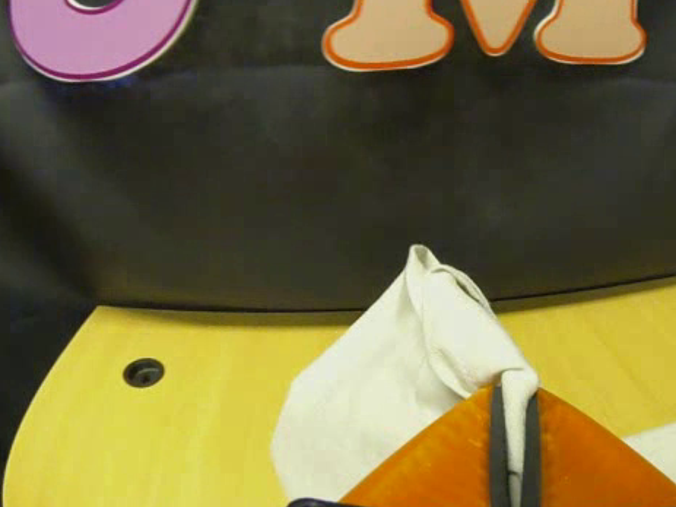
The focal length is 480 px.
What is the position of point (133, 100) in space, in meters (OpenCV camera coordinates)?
(-0.211, -0.148, 0.402)

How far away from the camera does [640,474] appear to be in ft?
0.262

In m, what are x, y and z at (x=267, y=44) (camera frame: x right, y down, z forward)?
(-0.074, -0.195, 0.369)

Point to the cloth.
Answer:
(408, 357)

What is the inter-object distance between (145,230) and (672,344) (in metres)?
0.598

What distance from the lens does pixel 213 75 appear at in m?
0.387

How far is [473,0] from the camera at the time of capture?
33.8cm

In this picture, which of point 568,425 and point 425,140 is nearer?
point 568,425

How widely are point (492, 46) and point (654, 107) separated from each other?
20.7 cm

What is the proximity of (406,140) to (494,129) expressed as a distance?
3.40 inches

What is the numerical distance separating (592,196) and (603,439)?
0.432 meters

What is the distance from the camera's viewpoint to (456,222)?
1.562 ft

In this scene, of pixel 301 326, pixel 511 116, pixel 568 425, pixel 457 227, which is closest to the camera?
pixel 568 425

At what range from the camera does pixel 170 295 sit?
548 mm

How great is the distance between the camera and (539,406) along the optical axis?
0.123 m

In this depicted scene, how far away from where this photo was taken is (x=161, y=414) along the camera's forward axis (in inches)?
17.22

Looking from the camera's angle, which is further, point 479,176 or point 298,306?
point 298,306

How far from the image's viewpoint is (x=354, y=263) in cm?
51.1
